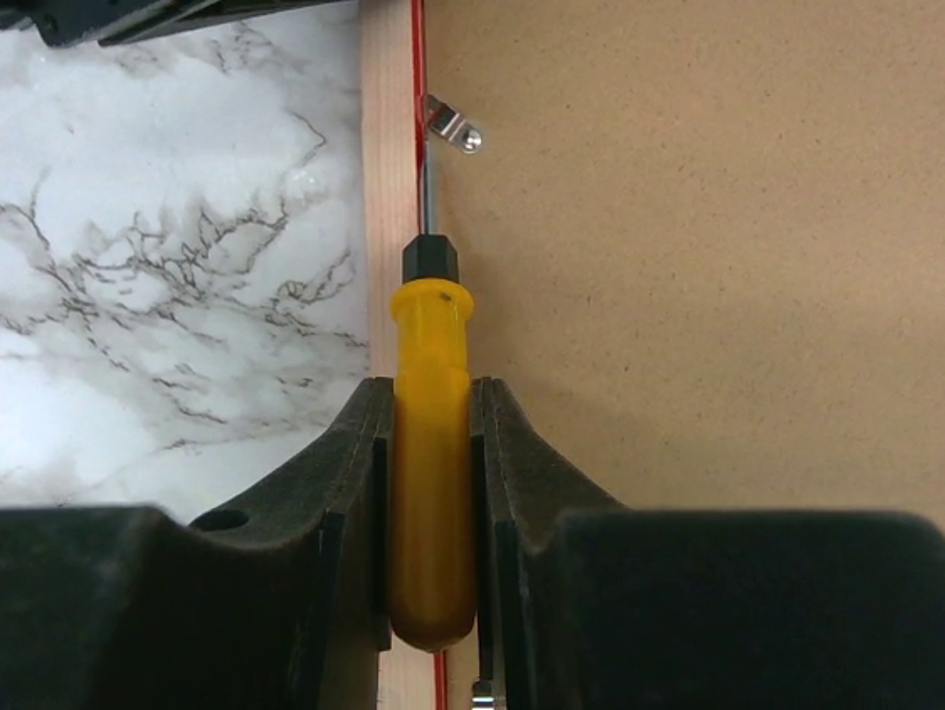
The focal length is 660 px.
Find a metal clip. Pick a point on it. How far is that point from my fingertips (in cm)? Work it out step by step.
Where the fingertips would meet: pixel (441, 397), depth ≈ 14.9 cm
Metal clip: pixel (448, 121), depth ≈ 19.0 cm
Forward = object depth - fingertip depth = 19.0 - 14.9 = 4.1 cm
Right of the fingertips ≈ 0.0 cm
Down from the fingertips ≈ -7.4 cm
Distance = √(forward² + right² + down²) = √(4.1² + 0.0² + (-7.4)²) = 8.5 cm
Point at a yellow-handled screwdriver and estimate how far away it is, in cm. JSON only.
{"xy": [432, 520], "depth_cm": 10.9}
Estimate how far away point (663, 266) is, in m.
0.178
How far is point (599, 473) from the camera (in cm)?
18.2
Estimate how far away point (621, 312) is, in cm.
18.1
